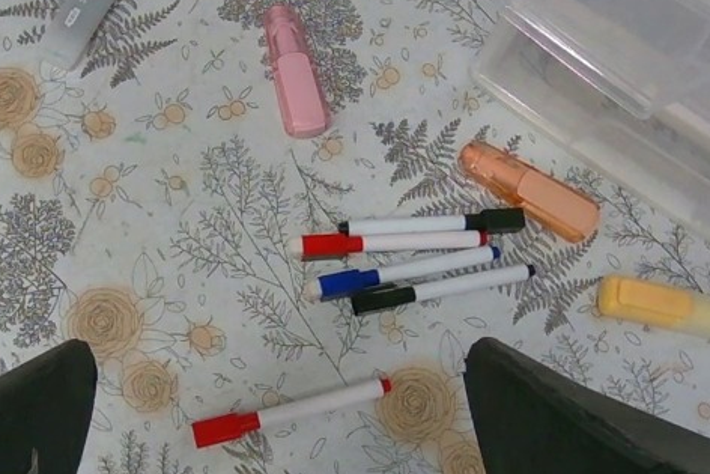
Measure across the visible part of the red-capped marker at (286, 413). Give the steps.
Physical span ~ 10.4 cm
Endpoints: (195, 436), (390, 387)
Span in pixels = sqrt((390 - 195)**2 + (436 - 387)**2) = 201 px
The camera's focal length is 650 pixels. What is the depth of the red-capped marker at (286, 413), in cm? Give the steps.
Depth = focal length * physical span / span in pixels = 650 * 10.4 / 201 = 33.6 cm
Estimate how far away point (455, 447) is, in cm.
34.3
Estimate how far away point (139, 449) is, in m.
0.333
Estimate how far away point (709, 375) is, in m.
0.361
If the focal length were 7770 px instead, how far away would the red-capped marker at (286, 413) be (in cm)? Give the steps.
Depth = focal length * physical span / span in pixels = 7770 * 10.4 / 201 = 402.0 cm
